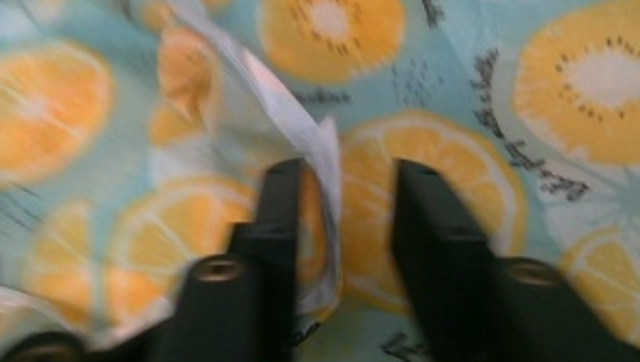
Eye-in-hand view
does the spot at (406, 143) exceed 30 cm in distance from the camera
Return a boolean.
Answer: false
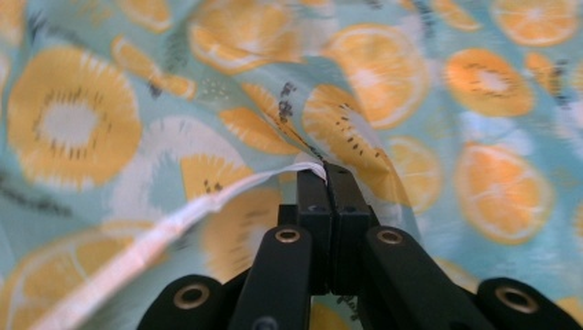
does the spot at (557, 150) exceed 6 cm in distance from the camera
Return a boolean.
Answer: true
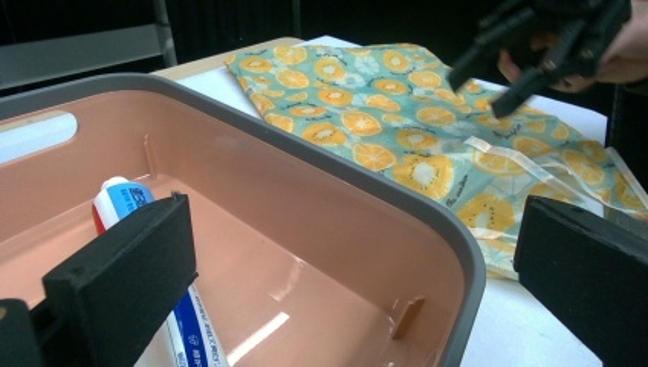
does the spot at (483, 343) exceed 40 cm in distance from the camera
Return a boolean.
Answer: false
